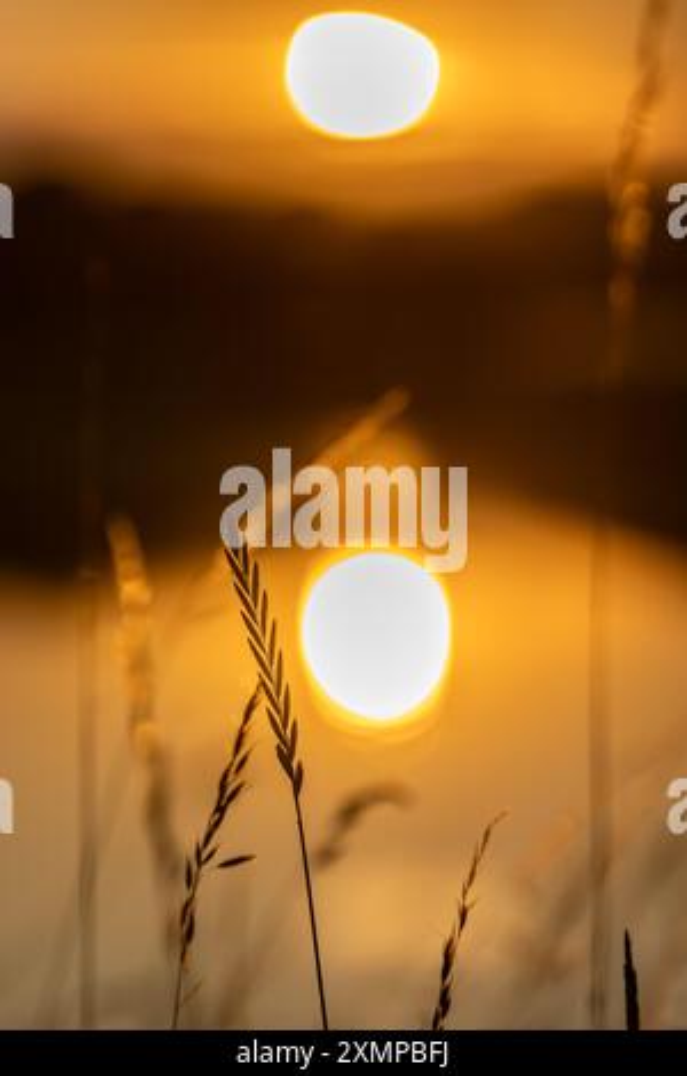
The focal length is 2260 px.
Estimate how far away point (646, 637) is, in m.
1.342
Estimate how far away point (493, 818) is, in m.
1.333
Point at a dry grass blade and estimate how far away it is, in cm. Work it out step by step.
Pixel: (275, 715)
Endpoints: (243, 546), (326, 1026)
Span in the image = √((326 − 243)² + (1026 − 546)²) = 487 px
True span ≈ 22.0 cm
Distance = focal length × true span / span in the image = 2260 × 22.0 / 487 = 102.1 cm
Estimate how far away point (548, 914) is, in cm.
128.0
